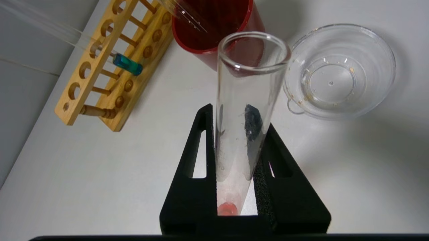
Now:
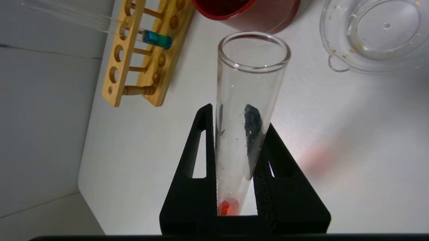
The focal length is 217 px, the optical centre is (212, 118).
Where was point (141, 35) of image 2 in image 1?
[112, 57]
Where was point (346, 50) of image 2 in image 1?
[300, 97]
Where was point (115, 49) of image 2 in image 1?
[81, 65]
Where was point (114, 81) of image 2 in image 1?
[72, 98]
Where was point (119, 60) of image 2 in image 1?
[83, 77]
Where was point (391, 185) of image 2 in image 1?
[337, 223]
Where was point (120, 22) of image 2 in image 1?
[94, 40]
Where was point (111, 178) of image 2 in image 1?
[40, 212]
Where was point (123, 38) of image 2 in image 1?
[93, 56]
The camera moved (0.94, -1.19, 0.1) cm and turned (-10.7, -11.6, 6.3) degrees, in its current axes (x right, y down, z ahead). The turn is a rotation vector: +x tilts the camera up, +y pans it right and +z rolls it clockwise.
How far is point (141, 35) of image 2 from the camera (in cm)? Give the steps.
Same point in image 1: (112, 57)
Lens distortion: small
With the camera's turn undone = (112, 57) rotated by (10.7, 11.6, -6.3) degrees = (149, 26)
Shift in y = 26 - 35 = -9 px, too small to triangulate
Depth: about 30.2 cm
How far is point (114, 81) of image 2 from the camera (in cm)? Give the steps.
Same point in image 1: (72, 98)
Lens distortion: small
With the camera's turn undone = (72, 98) rotated by (10.7, 11.6, -6.3) degrees = (122, 72)
Shift in y = 72 - 81 = -9 px, too small to triangulate
Depth: about 29.6 cm
